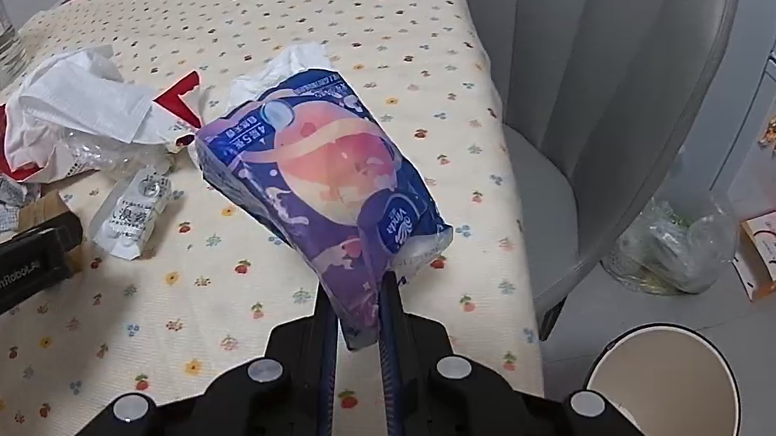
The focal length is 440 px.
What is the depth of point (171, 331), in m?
0.18
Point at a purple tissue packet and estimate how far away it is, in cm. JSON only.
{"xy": [302, 157], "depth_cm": 11.8}
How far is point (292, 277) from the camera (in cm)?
19.4
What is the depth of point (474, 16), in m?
0.65
